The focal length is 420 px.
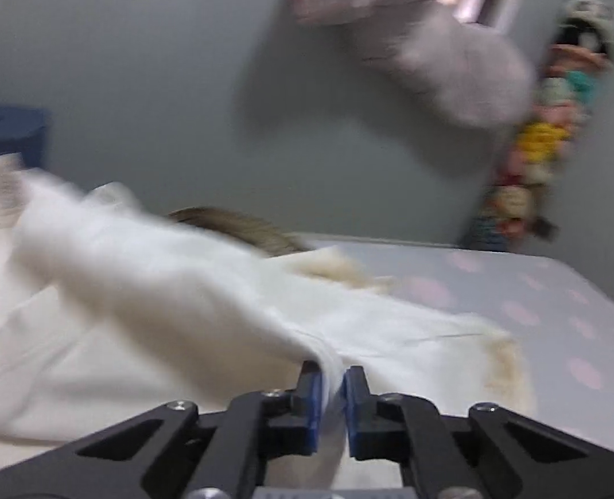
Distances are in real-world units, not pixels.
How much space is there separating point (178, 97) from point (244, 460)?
1131mm

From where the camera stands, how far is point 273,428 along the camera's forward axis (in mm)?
88

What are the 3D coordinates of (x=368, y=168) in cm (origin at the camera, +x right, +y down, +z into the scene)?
(20.0, -27.1, 140.2)

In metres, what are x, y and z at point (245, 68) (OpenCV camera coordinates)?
(-0.169, -0.489, 1.082)

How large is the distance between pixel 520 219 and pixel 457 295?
118.2 cm

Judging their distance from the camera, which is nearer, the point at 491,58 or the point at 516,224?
the point at 491,58

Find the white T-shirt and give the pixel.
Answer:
(159,277)

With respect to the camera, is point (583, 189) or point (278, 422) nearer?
point (278, 422)

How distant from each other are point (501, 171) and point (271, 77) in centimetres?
102.0

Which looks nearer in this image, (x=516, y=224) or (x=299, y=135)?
(x=299, y=135)

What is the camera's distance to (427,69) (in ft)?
3.76

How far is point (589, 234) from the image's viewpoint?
4.582 ft

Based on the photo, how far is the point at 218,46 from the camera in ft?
3.35

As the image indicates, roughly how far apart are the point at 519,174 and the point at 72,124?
5.061 feet

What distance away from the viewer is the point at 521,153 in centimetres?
150.1

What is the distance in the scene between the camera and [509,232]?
1592mm

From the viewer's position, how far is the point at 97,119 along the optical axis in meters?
0.99

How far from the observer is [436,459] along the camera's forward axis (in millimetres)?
67
